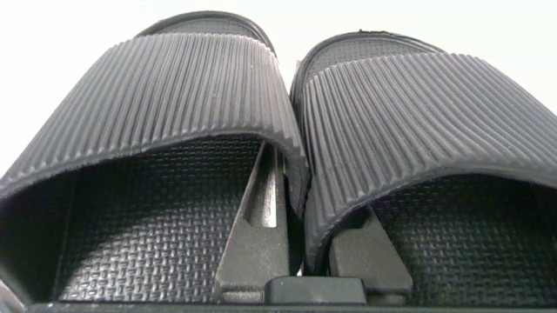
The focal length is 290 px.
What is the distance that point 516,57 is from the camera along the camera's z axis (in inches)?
12.93

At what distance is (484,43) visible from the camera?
0.34 m
